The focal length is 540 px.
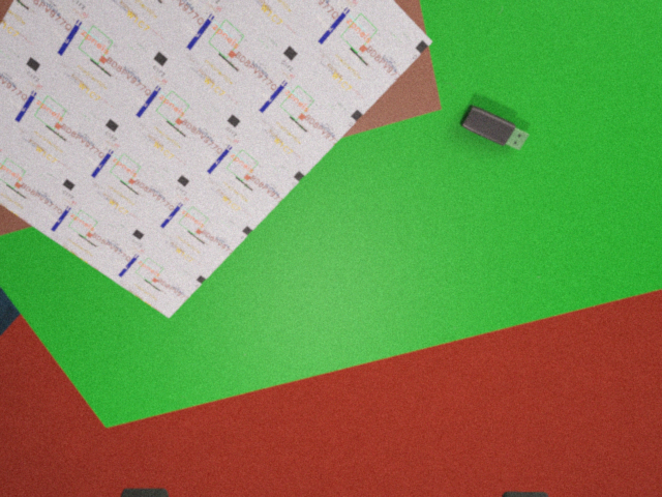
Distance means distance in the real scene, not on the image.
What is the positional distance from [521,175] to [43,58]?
13.18 inches

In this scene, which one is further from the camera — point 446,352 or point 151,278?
point 446,352

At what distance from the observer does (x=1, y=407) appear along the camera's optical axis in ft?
4.488

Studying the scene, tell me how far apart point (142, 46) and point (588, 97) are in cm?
29.5

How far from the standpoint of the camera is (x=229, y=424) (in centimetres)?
138.0

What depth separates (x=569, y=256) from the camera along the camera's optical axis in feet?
1.379

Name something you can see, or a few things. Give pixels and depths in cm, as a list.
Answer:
- plug [492, 127]: 36.3 cm

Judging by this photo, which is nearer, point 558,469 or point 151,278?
point 151,278

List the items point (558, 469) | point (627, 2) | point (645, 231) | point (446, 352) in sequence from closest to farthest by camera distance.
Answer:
point (627, 2)
point (645, 231)
point (446, 352)
point (558, 469)

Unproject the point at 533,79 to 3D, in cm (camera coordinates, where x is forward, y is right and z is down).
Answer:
(35.7, 13.3, -11.1)

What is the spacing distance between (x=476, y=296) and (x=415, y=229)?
0.265 feet

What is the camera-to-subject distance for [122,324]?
46.1 centimetres

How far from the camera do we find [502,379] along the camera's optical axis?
129.0 centimetres

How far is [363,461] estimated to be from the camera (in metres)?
1.436

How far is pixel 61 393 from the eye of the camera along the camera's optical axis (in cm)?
134.2

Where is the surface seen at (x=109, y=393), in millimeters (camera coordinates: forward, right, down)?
(499, -204, 134)

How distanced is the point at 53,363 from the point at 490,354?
3.388 ft

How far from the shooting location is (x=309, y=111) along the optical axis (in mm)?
370
